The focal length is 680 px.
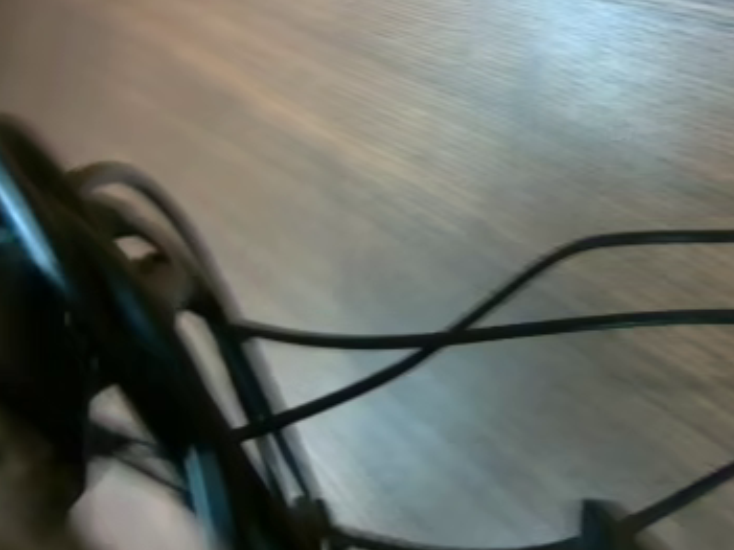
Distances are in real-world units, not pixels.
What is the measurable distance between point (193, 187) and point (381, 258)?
0.558 feet

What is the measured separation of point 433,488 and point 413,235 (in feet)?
0.357

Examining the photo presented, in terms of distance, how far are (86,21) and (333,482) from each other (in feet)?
1.361

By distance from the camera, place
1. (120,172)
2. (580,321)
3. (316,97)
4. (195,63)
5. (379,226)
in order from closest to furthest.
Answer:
1. (580,321)
2. (379,226)
3. (316,97)
4. (195,63)
5. (120,172)

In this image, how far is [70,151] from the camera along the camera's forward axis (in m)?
0.565

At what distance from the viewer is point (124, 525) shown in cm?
49.3

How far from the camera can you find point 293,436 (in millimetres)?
356

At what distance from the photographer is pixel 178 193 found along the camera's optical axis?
44.4 cm

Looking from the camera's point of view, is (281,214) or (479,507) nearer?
(479,507)

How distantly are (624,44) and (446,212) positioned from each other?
96mm

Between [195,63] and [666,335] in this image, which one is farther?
[195,63]

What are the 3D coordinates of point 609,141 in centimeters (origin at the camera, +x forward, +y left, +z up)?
(23.0, -8.5, 4.7)

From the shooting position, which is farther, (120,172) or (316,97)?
(120,172)

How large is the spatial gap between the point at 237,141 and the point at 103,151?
0.172 meters

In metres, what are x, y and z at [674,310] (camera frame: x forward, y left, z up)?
(0.211, -0.101, -0.012)

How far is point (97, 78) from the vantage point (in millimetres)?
533

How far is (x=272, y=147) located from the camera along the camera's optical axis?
37.4 cm

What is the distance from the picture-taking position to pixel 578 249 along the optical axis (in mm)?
238

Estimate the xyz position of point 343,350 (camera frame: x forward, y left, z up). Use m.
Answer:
(0.329, 0.010, -0.036)

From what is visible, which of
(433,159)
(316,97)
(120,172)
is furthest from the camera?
(120,172)

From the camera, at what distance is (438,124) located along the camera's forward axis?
11.34 inches

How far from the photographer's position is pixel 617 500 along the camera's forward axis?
0.224m

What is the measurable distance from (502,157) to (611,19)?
6.4cm
